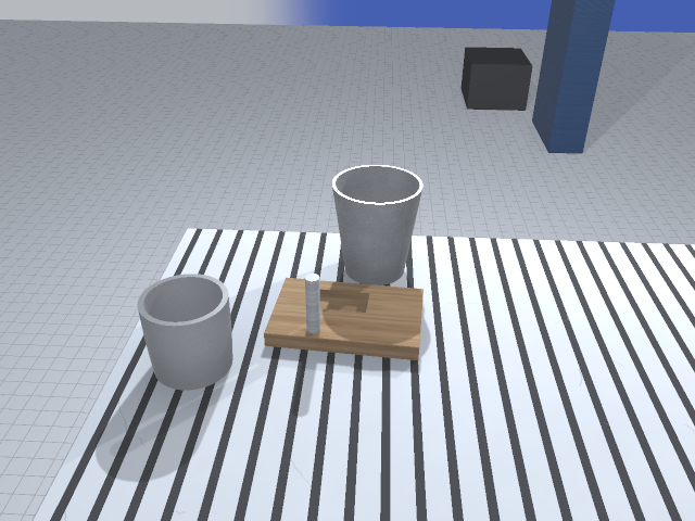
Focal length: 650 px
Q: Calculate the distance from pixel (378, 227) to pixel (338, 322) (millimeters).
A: 89
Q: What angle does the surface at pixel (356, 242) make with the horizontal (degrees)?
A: 82
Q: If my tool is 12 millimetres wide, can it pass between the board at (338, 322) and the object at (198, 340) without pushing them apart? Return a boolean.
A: True
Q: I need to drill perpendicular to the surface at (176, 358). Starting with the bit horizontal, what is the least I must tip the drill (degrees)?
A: 2
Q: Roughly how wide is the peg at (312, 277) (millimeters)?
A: 11
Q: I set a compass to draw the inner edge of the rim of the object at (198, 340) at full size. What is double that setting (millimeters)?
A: 56
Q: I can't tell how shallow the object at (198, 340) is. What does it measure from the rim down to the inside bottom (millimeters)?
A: 57
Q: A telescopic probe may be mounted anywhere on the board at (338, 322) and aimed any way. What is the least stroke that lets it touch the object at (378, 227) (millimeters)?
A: 15
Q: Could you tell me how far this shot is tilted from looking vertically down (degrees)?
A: 58
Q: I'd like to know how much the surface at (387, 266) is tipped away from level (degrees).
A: 82
